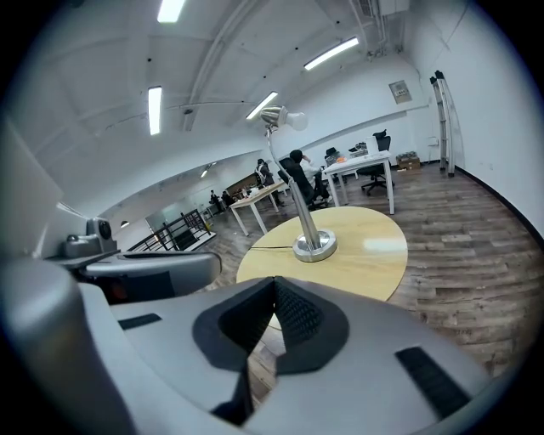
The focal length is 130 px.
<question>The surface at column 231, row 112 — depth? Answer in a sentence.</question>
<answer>I'd estimate 3.44 meters.</answer>
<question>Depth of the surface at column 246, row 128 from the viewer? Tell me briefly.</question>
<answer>4.64 meters or so.</answer>
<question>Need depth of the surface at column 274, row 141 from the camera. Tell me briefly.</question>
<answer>About 4.87 meters from the camera.</answer>
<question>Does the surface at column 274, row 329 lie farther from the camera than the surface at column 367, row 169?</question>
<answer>no</answer>
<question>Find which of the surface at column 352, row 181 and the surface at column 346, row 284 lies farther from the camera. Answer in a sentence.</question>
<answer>The surface at column 352, row 181 lies farther out.</answer>
